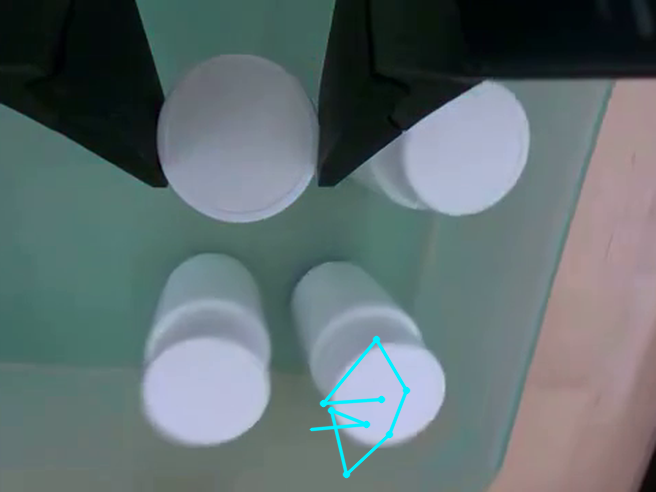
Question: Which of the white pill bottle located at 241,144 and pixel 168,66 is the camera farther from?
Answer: pixel 168,66

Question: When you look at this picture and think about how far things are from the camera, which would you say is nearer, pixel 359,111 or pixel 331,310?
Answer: pixel 359,111

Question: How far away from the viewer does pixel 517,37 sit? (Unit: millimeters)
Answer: 37 mm

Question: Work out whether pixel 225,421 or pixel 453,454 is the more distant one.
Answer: pixel 453,454

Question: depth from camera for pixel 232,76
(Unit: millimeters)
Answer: 89 mm

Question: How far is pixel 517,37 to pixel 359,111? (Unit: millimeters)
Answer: 33 mm

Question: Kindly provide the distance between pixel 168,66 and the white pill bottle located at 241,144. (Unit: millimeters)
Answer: 88 mm

